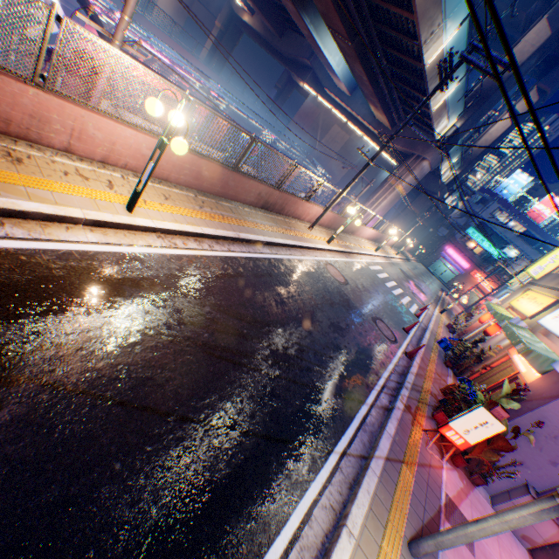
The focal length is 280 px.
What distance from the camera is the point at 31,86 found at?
4703 mm

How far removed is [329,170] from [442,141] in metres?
28.9

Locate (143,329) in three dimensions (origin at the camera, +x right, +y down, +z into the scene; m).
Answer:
(-2.11, 0.78, 4.34)

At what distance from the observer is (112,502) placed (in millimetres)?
2766

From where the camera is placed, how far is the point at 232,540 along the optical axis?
3.20 m

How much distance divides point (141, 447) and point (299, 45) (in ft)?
120

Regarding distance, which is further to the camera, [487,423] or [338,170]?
[338,170]

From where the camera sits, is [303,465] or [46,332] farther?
[303,465]

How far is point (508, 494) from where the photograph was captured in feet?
22.9

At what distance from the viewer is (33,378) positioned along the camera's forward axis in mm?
3039

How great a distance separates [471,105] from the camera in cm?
2156

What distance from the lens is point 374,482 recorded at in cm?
497

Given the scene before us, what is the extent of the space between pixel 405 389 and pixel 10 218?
9983 mm

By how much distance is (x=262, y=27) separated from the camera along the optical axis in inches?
1224

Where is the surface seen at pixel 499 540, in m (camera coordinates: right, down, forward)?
(4.91, 5.83, 6.25)

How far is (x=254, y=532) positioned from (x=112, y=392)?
2.43 metres

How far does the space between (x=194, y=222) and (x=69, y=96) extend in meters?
3.26

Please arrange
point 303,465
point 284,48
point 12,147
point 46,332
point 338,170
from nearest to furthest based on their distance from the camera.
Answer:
1. point 46,332
2. point 303,465
3. point 12,147
4. point 284,48
5. point 338,170

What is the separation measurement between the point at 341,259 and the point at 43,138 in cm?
1295

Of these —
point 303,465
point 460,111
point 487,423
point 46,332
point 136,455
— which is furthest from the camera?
point 460,111

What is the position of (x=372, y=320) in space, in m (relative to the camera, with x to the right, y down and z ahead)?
(3.90, 1.70, 11.72)

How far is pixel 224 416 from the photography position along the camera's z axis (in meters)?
4.21

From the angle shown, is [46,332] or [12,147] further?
[12,147]
